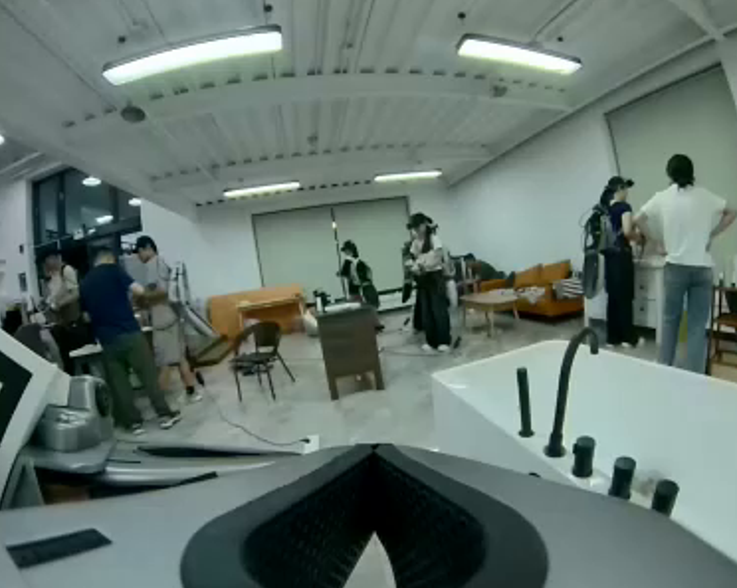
### At what distance from the camera does pixel x=638, y=121 appear? Answer in a sentence.
By my estimate, pixel x=638, y=121 is 2.25 m from the camera.

### What is the true 3D distance from pixel x=547, y=282 to pixel x=638, y=121? Answer in a sentence.
A string stretched from pixel x=547, y=282 to pixel x=638, y=121 would measure 2.29 m.

### What's the camera's distance to pixel x=319, y=119? Answer in a sentence.
Seen from the camera, pixel x=319, y=119 lies at a depth of 3.17 m.

### Where along the depth axis is pixel x=547, y=282, counting from the camera? Answer in a sentence.
The camera is separated from pixel x=547, y=282 by 3.73 m.

### How much distance separates the camera from pixel x=565, y=78? Answer in a sentence.
By my estimate, pixel x=565, y=78 is 2.45 m from the camera.

### Please tell me the depth of pixel x=373, y=428 as seen from the camera. Answer in a sentence.
The scene depth at pixel x=373, y=428 is 1.90 m.

